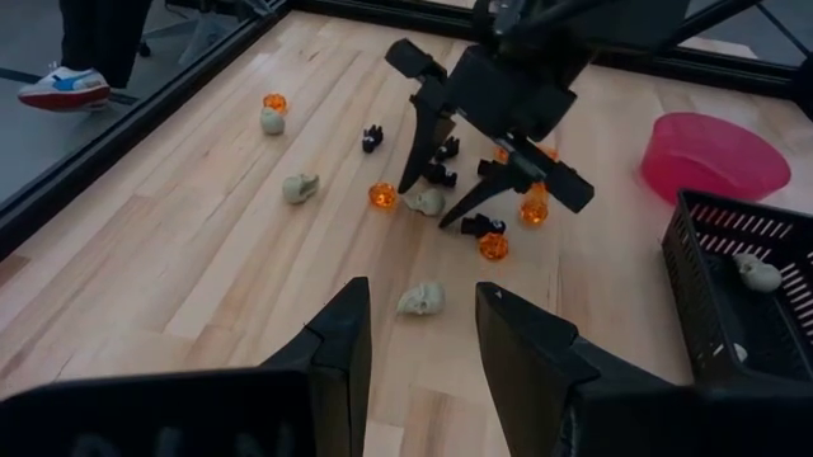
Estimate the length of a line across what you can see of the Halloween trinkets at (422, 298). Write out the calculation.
Physical size: about 2.9 cm
Edges: (400, 298), (443, 298)
Size in the image = 443 - 400 = 43 px
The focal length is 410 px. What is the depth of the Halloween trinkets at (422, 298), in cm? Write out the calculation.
Distance = focal length * physical size / size in the image = 410 * 2.9 / 43 = 27.7 cm
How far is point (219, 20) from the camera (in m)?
1.902
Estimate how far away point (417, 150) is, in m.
0.321
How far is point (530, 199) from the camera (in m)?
0.360
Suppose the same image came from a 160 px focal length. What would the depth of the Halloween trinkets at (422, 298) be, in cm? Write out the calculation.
Distance = focal length * physical size / size in the image = 160 * 2.9 / 43 = 10.8 cm
